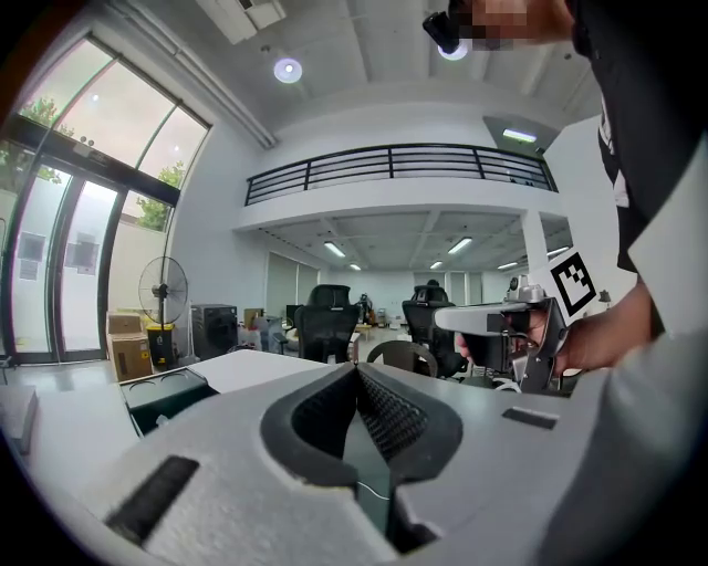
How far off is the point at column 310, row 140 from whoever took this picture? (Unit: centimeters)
Close to 316.4 cm.
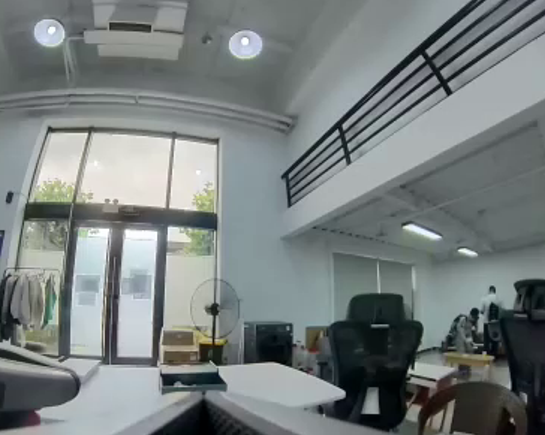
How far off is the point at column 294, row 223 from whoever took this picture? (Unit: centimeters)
Close to 434.9 cm.
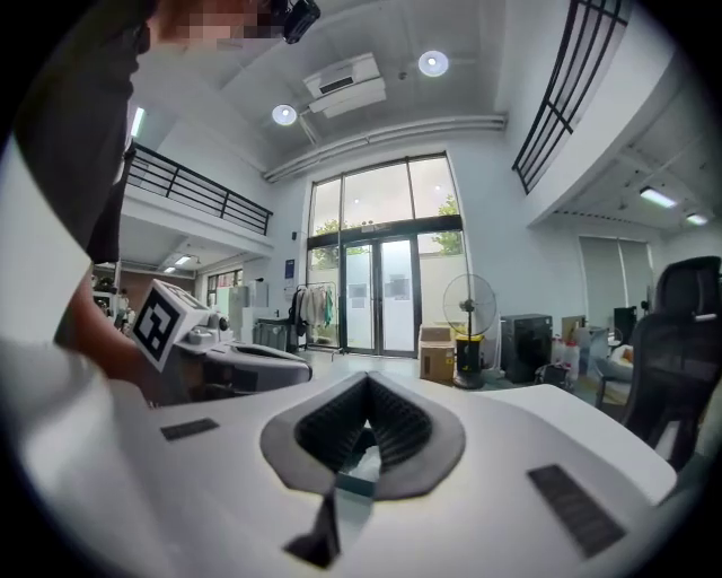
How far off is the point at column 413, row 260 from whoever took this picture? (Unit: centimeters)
Close to 339.5 cm.
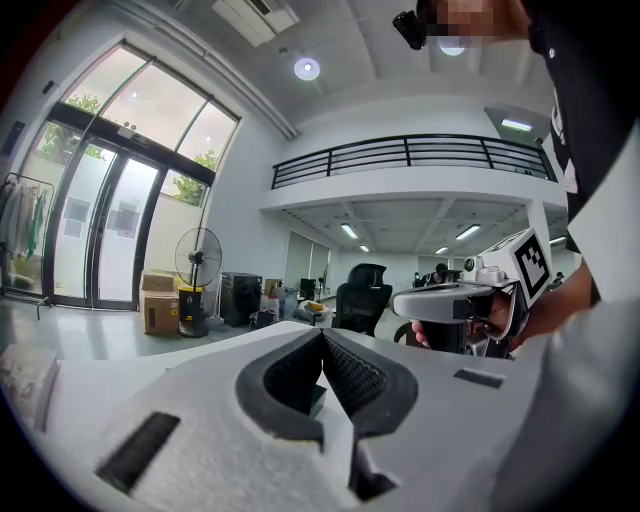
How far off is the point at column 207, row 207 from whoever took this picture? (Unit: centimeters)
Close to 251.0 cm.
